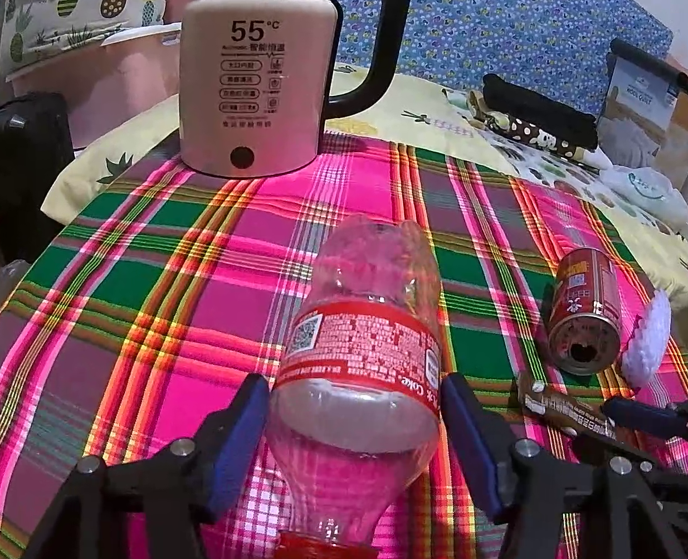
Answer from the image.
Looking at this photo, what's the depth of the spot at pixel (591, 364), in centimetres? Answer in JSON. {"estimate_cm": 16.5}
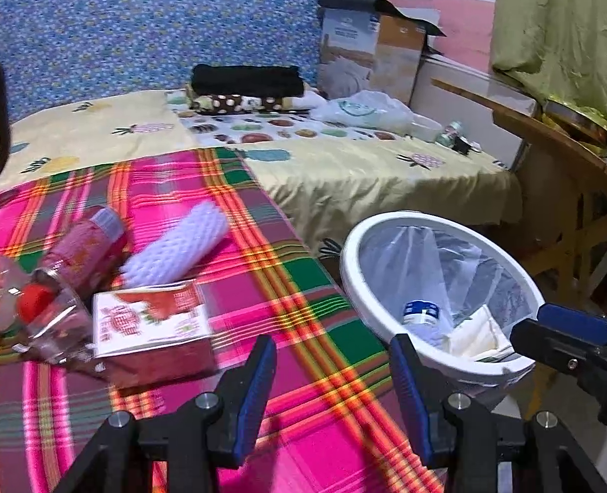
Looking at this photo, what's the depth of the spot at pixel (152, 38), in centimetres? Answer in JSON. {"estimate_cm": 97.5}
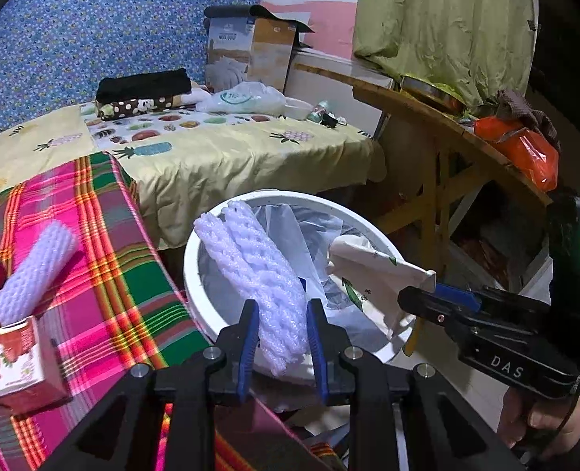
Looking at this photo, what's the depth of the spot at pixel (186, 387), in centimetres? Answer in JSON. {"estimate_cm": 5.9}
